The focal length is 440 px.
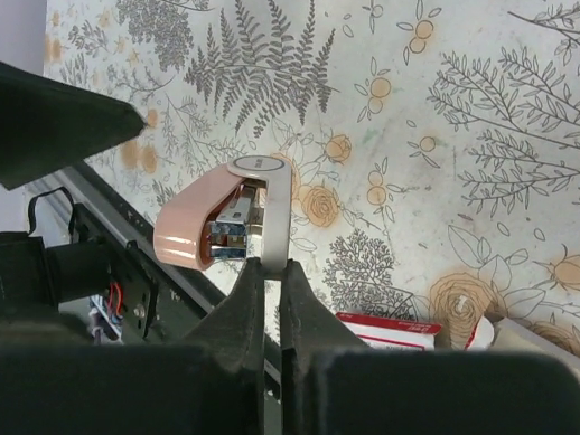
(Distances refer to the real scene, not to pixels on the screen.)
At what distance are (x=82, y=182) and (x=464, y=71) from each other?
18.70 inches

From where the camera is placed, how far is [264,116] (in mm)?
312

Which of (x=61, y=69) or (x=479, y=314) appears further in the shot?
(x=61, y=69)

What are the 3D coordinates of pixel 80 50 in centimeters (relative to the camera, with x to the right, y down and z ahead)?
(-24.7, -19.6, 50.4)

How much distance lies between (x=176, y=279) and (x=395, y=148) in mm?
266

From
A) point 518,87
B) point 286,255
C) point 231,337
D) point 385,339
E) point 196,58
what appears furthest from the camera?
point 196,58

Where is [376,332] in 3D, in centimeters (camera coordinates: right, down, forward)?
(4.8, 6.5, 24.6)

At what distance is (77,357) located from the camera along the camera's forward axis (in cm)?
3.3

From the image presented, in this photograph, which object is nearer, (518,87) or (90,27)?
(518,87)

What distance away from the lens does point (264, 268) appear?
5.22 inches

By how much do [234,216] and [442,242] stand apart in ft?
0.446

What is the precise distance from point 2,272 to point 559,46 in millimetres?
447

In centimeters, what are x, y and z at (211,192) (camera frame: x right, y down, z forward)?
(-2.7, -0.8, 15.1)

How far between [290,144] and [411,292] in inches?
4.89

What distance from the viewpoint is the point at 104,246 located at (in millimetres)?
488

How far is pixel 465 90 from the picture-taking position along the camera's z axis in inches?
8.53

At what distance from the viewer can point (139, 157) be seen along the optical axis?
43.8 centimetres

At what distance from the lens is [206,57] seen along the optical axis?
348mm

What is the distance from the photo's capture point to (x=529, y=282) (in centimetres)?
20.7

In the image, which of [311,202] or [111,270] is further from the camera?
[111,270]

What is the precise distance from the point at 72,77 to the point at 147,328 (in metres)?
0.320

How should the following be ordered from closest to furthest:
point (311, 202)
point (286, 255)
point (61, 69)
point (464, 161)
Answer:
point (286, 255), point (464, 161), point (311, 202), point (61, 69)

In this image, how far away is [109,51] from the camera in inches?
17.98
